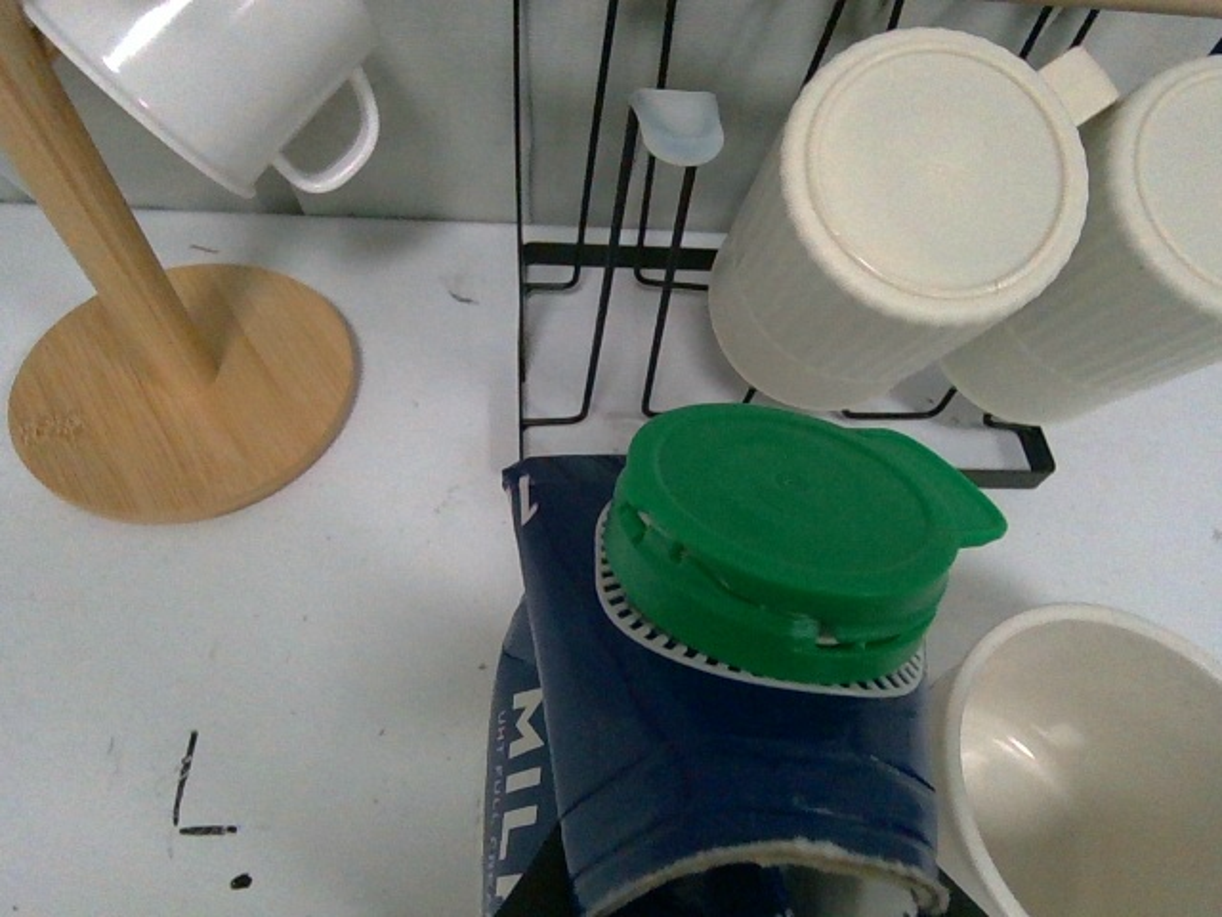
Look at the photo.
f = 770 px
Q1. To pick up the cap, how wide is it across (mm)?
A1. 32 millimetres or so.

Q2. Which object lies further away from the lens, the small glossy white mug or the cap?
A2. It would be the small glossy white mug.

